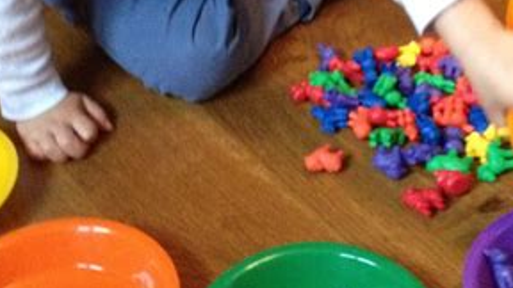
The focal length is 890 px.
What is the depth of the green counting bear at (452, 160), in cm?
75.0
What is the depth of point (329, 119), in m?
0.805
